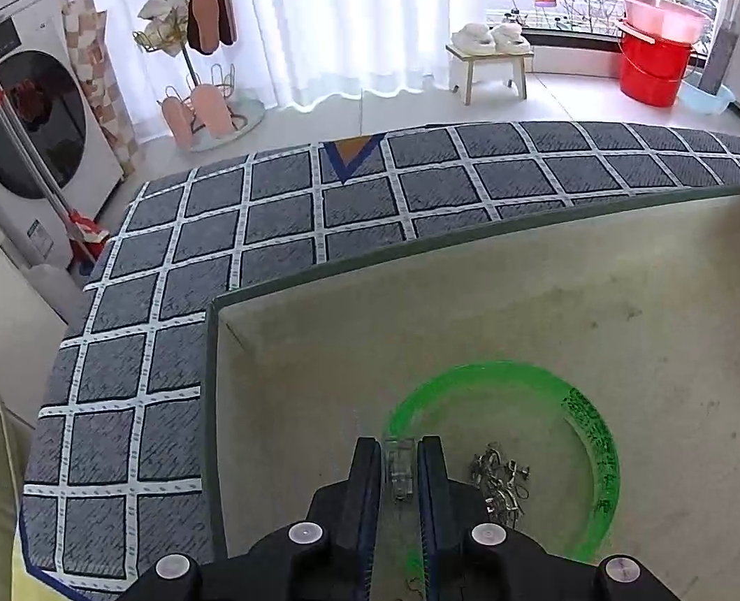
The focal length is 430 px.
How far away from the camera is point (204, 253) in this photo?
217 millimetres

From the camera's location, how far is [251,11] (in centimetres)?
127.8

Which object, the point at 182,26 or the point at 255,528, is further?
the point at 182,26

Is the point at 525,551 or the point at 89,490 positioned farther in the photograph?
the point at 89,490

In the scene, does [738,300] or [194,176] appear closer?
[738,300]

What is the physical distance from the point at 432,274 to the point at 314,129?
144.8 centimetres

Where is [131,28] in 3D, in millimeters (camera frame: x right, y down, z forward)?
(-922, -1054, 1216)

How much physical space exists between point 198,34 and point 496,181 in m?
1.407

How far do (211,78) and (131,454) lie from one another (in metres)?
1.717

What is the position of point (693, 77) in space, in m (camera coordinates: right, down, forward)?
(1.411, -1.058, 1.337)

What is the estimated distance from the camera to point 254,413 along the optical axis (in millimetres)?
145

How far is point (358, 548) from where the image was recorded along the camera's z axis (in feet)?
0.230

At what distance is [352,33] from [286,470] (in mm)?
1635

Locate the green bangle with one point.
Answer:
(592, 442)

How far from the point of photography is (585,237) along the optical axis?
157 mm

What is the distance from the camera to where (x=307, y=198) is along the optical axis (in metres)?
0.234

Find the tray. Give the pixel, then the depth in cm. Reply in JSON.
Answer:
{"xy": [537, 254], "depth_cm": 15.7}

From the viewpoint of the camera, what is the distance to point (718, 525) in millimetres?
94

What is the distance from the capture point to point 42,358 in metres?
0.727
